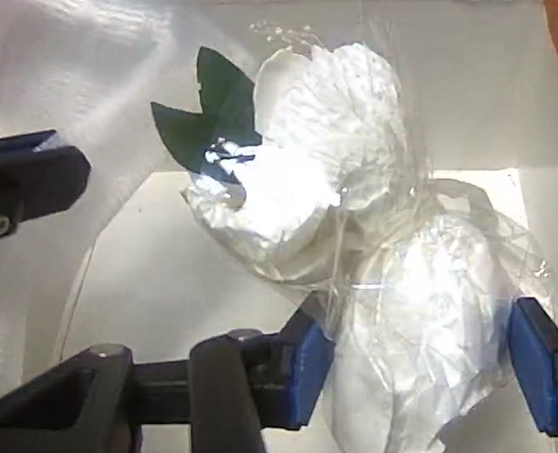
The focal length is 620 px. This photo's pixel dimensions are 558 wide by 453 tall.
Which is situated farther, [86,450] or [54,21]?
[54,21]

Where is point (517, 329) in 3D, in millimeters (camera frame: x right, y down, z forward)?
(47, 22, 122)

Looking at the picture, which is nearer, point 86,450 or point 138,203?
point 86,450

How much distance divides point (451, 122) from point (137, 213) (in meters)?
0.158

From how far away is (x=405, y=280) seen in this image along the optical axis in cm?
13.2

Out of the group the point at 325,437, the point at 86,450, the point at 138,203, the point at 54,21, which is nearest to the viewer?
the point at 86,450

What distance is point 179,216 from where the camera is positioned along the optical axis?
310 millimetres

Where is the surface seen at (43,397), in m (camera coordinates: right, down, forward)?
(-0.035, 0.025, 0.085)

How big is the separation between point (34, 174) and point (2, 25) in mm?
65

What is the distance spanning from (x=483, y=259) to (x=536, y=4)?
13.3 centimetres

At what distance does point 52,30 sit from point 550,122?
0.171 meters

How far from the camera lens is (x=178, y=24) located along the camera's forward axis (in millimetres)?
181

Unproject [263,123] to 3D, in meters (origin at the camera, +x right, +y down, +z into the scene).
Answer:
(-0.003, -0.022, 0.133)

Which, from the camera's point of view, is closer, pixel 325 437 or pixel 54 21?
pixel 54 21

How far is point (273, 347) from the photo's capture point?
10.8 cm

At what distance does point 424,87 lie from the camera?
25.9 cm

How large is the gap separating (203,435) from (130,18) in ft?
0.464

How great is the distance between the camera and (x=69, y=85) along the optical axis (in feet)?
0.621

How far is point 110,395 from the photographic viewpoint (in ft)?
0.273

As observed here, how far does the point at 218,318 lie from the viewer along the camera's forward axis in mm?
273

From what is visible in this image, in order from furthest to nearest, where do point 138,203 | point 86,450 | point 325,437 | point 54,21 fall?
point 138,203, point 325,437, point 54,21, point 86,450

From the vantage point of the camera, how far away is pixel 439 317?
129 mm

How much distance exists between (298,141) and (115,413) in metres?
0.072
